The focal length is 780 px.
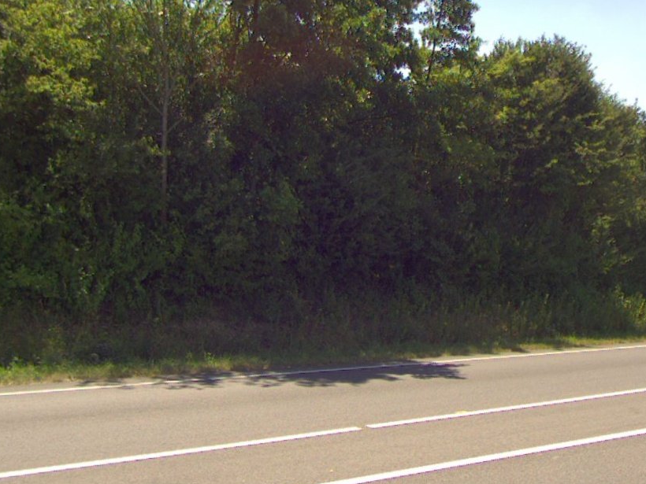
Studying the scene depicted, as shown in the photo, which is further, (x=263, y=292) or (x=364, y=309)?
(x=364, y=309)

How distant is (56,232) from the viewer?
13.8 metres

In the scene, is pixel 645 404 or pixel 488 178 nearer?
pixel 645 404

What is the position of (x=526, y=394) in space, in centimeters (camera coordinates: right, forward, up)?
(242, 920, -175)

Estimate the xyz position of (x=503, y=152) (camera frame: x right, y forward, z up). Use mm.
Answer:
(4916, 21337, 2339)

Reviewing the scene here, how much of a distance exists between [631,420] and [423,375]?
127 inches

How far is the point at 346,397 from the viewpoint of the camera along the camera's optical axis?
28.2 feet

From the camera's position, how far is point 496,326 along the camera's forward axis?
740 inches

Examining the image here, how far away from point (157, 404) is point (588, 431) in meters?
4.30

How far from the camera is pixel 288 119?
15.3 metres

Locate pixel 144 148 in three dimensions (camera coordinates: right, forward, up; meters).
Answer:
(-3.23, 14.09, 1.63)

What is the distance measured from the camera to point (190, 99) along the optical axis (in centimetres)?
1650

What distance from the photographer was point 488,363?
12.0 meters

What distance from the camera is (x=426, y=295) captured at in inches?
741

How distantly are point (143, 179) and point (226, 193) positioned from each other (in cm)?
157

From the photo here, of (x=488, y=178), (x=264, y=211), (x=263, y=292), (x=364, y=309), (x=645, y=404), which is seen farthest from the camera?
(x=488, y=178)

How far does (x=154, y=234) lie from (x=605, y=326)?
13.2 metres

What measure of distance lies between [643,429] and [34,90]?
452 inches

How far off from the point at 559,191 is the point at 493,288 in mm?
3084

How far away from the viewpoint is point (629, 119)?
2780 cm

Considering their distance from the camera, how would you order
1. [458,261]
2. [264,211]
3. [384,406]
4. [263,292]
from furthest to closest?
1. [458,261]
2. [263,292]
3. [264,211]
4. [384,406]

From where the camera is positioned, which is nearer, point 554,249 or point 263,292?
point 263,292

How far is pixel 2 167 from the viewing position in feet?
45.1
